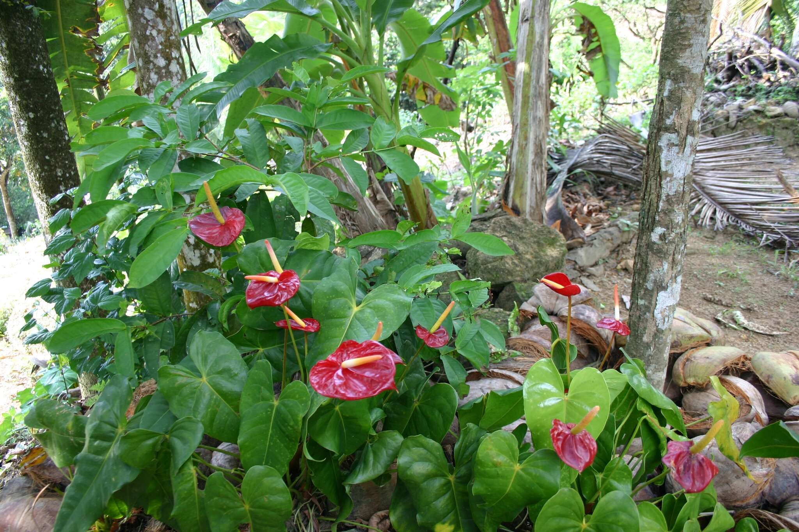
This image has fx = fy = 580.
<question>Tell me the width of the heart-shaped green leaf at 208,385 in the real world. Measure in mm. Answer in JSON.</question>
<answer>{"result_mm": 172}</answer>
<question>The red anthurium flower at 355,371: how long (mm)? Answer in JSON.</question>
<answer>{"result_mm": 127}</answer>
